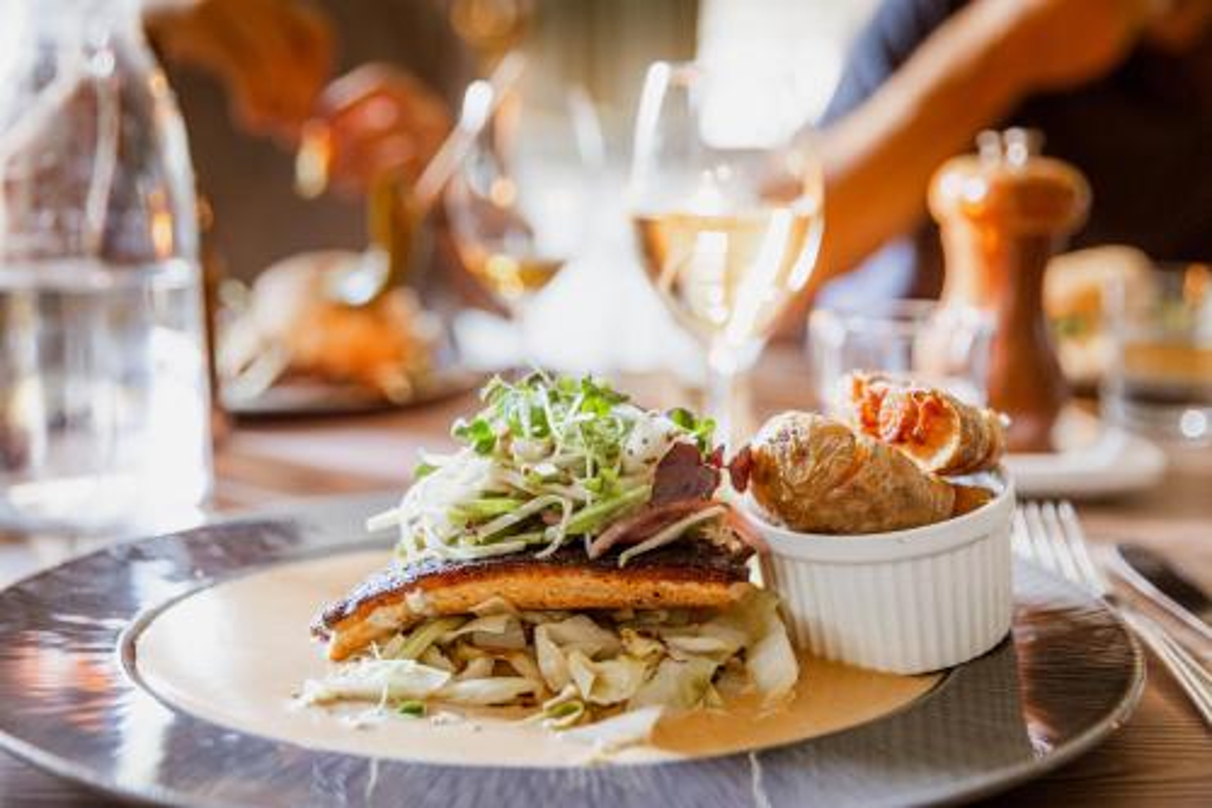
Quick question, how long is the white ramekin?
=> 7.4 centimetres.
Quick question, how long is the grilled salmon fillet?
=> 13.7 centimetres.
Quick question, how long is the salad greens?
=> 11.7 centimetres.
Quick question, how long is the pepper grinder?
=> 14.8 centimetres.
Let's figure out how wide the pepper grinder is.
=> 6.9 centimetres.
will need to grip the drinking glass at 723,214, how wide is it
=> 8.2 centimetres.
